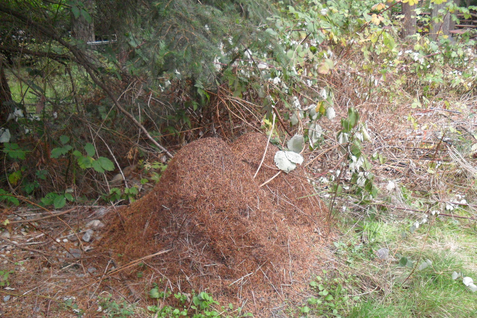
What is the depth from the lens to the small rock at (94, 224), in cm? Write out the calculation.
Edges: (85, 225), (104, 225)
Actual span across the view ~ 16.6 cm
Span in pixels = 104 - 85 = 19 px
Focal length ~ 340 px
Depth = focal length * actual span / span in pixels = 340 * 16.6 / 19 = 297.1 cm
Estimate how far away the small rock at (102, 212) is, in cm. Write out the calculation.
Edges: (96, 216), (108, 208)
Actual span across the view ~ 14.1 cm
Span in pixels = sqrt((108 - 96)**2 + (216 - 208)**2) = 14 px
Depth = focal length * actual span / span in pixels = 340 * 14.1 / 14 = 342.4 cm
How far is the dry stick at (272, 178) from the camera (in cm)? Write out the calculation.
Edges: (259, 187), (282, 170)
Actual span across the view ~ 23.7 cm
Span in pixels = sqrt((282 - 259)**2 + (187 - 170)**2) = 29 px
Depth = focal length * actual span / span in pixels = 340 * 23.7 / 29 = 277.9 cm
